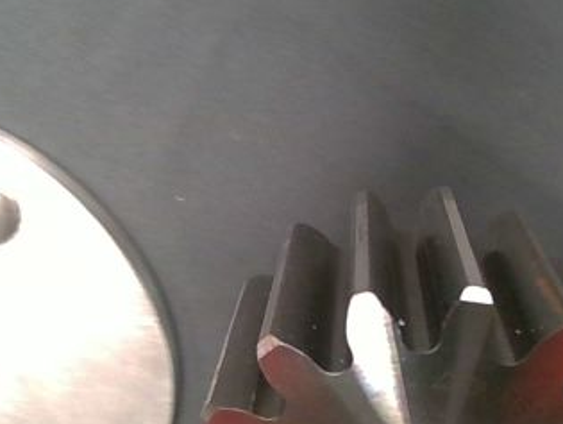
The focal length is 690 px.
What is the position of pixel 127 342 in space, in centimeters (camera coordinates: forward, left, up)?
(16.8, 3.6, -3.1)

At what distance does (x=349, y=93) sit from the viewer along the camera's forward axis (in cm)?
15.2

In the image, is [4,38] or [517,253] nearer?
[517,253]

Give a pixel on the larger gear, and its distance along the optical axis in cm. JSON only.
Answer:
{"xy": [379, 385], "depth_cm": 6.6}

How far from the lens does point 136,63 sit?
0.151 metres

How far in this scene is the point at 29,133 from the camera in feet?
0.515

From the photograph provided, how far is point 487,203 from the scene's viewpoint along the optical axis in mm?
159

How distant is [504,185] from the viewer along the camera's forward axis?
15.8 centimetres

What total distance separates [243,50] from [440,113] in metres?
0.045

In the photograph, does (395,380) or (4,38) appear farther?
(4,38)

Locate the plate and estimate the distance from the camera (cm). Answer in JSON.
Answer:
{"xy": [77, 331], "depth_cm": 16.6}

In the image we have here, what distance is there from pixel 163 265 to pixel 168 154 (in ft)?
0.088

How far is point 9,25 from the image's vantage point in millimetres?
149

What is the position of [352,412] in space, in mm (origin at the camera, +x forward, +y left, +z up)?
(67, -7, -20)

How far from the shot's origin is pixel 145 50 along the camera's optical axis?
5.91 inches

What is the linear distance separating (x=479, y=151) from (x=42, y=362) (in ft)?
0.378

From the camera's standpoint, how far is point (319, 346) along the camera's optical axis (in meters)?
0.069
